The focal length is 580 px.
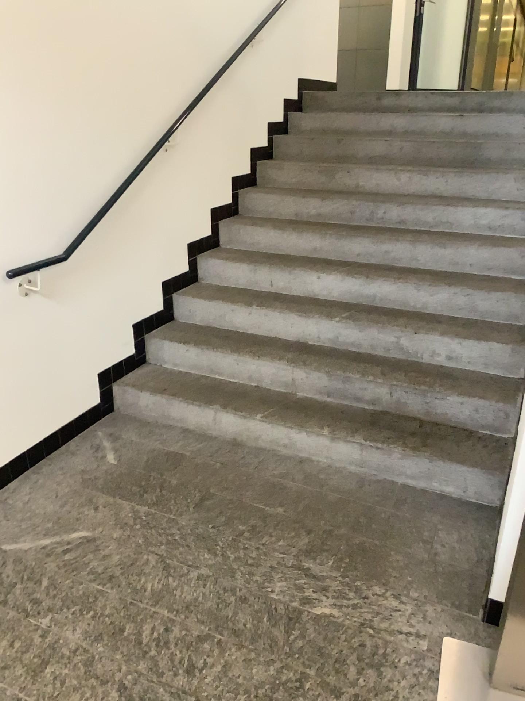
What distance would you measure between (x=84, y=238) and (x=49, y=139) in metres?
0.45

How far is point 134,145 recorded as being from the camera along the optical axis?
9.49 feet

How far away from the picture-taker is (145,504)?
7.70 feet

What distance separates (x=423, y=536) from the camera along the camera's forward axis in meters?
2.17

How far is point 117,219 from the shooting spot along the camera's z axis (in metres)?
2.86

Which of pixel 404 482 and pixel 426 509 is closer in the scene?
pixel 426 509

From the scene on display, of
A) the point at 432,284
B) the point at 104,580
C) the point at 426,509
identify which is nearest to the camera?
the point at 104,580

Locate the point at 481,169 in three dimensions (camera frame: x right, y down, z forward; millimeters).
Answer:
(1399, -1100, 3715)

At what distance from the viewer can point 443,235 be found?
3406mm

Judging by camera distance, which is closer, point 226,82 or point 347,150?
point 226,82

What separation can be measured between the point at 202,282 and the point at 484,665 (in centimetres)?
250

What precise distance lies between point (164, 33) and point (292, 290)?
1484mm

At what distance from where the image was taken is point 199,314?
3.29 m

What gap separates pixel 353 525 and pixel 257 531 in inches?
14.4

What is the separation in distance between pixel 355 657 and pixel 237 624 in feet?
1.19

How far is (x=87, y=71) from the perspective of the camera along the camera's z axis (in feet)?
8.26

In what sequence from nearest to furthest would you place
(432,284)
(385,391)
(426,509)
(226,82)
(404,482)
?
(426,509), (404,482), (385,391), (432,284), (226,82)

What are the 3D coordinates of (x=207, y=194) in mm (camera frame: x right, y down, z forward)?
(-339, -938, 3697)

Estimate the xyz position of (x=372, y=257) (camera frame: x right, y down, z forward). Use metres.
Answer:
(0.64, -0.50, 3.40)

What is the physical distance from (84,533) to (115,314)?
3.89ft

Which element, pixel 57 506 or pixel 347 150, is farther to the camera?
pixel 347 150

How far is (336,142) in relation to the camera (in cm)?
437

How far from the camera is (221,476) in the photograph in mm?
2529
